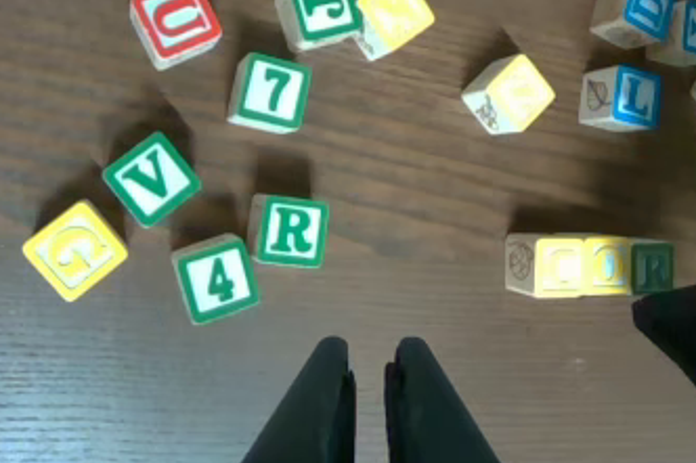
Operator: Which way would a fan aimed from the pale numbered cube at (510, 93) at the yellow block at (76, 250) push the air, left or right as seen by the camera?
Robot: left
Operator: Looking through the camera, which side of the pale numbered cube at (510, 93) does the yellow-faced cube at (397, 15) not sit on, right or left?
Robot: right
Operator: Trimming the image upward from its lower edge, which of the yellow block at (76, 250) or the pale numbered cube at (510, 93) is the last to be trimmed off?
Robot: the pale numbered cube
Operator: In a Cartesian frame with y pointing up over the image, would subtracting the y of the yellow-faced cube at (397, 15) from the y of the pale numbered cube at (510, 93) give a positive or negative number?
Robot: negative
Operator: In a mirrored copy of this image, which would be further left, the yellow block at (76, 250) or the yellow-faced cube at (397, 15)?
Robot: the yellow-faced cube
Operator: Reading the image from its top edge downward, does the yellow block at (76, 250) come before the yellow-faced cube at (397, 15)?
Robot: no
